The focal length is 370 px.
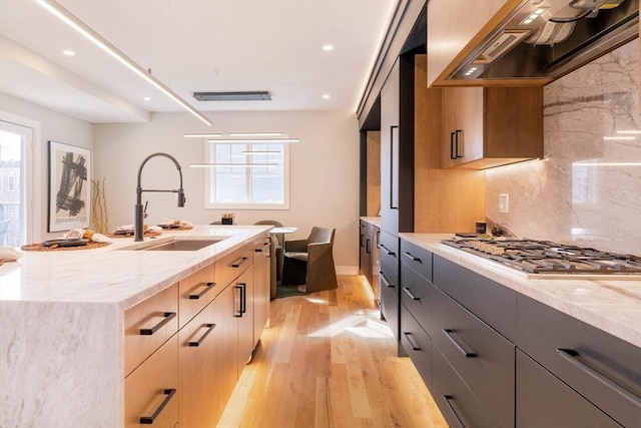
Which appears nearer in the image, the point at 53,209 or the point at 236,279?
the point at 236,279

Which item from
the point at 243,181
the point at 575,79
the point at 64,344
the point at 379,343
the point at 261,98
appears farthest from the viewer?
the point at 243,181

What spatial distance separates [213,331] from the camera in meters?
1.58

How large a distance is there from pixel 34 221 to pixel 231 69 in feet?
11.0

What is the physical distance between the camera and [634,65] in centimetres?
142

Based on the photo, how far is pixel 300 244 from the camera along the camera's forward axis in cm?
543

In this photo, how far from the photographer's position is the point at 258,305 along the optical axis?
8.89 ft

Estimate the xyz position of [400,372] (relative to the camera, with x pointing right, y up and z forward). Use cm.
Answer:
(53, -105, 245)

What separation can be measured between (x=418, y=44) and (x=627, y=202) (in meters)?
1.68

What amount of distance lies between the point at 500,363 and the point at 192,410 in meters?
1.06

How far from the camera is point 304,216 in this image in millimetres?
5961

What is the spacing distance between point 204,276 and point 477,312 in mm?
1043

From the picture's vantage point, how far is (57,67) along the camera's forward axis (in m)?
3.98

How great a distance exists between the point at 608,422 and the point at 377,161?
16.6 ft

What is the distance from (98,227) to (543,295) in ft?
22.1

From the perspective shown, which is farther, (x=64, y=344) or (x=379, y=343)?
(x=379, y=343)

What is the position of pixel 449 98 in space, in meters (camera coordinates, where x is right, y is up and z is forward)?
(0.89, 0.79, 2.54)

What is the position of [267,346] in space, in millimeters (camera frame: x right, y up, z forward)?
(-409, -1030, 2875)

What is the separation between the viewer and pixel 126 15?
2.99 meters

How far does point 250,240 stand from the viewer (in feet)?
7.63

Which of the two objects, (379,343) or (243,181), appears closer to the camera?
(379,343)

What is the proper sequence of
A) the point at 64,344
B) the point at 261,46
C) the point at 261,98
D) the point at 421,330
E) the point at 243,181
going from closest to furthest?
the point at 64,344, the point at 421,330, the point at 261,46, the point at 261,98, the point at 243,181

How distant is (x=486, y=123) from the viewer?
2057 mm
